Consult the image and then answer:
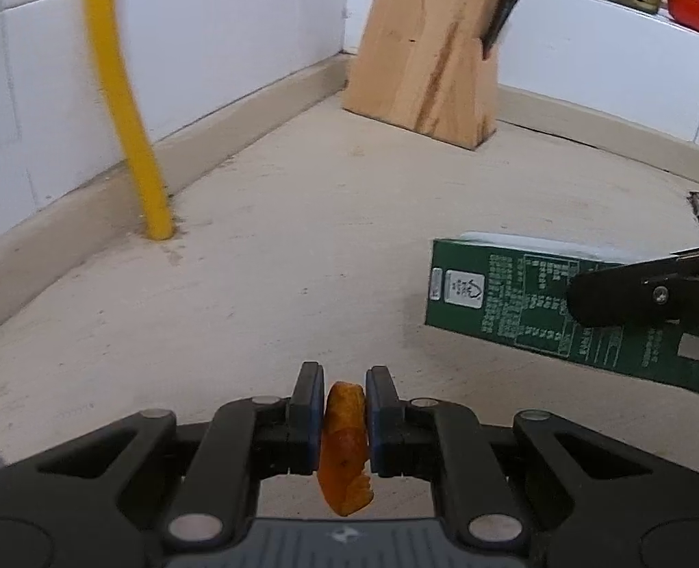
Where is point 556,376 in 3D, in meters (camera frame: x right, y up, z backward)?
(0.114, -0.052, -0.263)

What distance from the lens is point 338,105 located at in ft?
1.810

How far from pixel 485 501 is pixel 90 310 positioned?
27.1cm

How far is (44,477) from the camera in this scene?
0.211 ft

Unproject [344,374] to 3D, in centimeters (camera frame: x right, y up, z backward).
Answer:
(-0.3, -4.6, -25.8)

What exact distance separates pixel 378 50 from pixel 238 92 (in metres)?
0.151

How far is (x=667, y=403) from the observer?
0.810ft

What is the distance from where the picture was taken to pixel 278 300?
29.6cm

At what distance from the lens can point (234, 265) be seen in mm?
319

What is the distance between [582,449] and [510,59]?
55.0cm

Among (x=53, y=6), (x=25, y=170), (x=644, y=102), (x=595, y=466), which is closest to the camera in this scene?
(x=595, y=466)

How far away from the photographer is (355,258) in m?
0.334

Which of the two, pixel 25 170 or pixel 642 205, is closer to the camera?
pixel 25 170

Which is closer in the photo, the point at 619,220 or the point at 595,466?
the point at 595,466

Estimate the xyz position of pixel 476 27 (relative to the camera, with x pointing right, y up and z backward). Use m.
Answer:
(0.118, 0.233, -0.414)

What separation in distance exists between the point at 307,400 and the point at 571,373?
0.676 ft

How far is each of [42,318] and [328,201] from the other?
8.84 inches

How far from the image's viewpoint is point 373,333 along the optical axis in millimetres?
281

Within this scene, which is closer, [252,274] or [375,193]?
[252,274]

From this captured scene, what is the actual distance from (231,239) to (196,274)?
4.3cm

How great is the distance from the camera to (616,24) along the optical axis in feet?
1.483

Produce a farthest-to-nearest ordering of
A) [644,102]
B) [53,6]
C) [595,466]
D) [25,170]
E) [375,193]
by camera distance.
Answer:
[644,102]
[375,193]
[25,170]
[53,6]
[595,466]

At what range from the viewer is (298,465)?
0.098 metres
